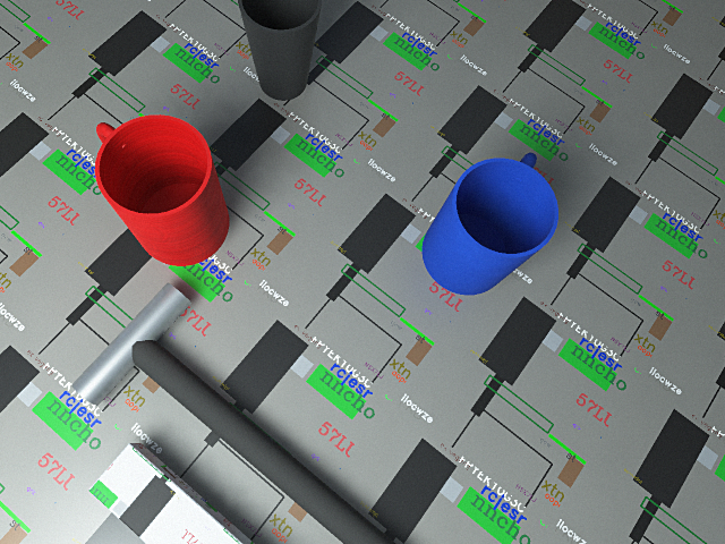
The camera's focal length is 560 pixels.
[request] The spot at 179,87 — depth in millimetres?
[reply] around 549 mm
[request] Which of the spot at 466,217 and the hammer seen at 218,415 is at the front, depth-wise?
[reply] the hammer seen at 218,415
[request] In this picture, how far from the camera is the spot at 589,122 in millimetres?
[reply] around 587 mm
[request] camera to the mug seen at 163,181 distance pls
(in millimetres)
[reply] around 503 mm
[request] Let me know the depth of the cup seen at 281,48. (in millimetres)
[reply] around 471 mm
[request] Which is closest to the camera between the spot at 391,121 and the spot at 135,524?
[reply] the spot at 135,524
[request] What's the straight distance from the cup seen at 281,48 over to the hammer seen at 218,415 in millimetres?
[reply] around 306 mm
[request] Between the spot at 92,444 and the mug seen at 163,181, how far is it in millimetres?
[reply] around 232 mm
